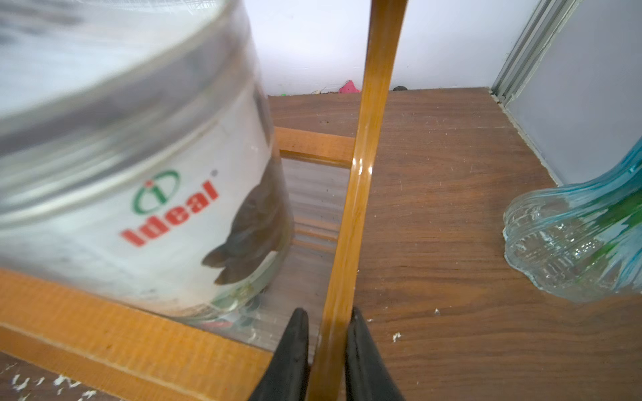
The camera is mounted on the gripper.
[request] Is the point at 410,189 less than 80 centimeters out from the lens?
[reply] yes
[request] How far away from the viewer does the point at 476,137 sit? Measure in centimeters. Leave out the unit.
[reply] 38.8
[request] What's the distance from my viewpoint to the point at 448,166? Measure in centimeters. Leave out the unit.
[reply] 35.3
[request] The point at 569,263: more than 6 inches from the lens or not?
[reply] yes
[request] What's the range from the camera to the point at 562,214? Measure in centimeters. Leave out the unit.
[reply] 22.2
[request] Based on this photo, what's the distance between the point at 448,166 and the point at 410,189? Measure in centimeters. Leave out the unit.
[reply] 7.9
